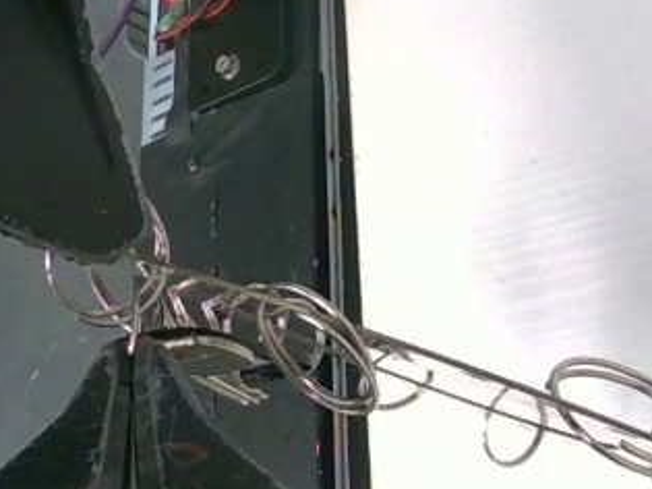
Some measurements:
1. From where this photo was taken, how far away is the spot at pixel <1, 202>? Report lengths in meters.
Roughly 0.125 meters.
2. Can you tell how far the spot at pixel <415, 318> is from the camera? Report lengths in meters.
Roughly 0.379 meters.
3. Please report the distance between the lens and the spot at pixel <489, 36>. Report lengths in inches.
Roughly 15.4 inches.
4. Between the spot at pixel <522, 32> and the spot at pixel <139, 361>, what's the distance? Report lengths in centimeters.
Roughly 29.1 centimeters.
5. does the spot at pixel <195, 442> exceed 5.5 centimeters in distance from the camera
Yes.
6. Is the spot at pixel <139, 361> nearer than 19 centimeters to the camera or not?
Yes.
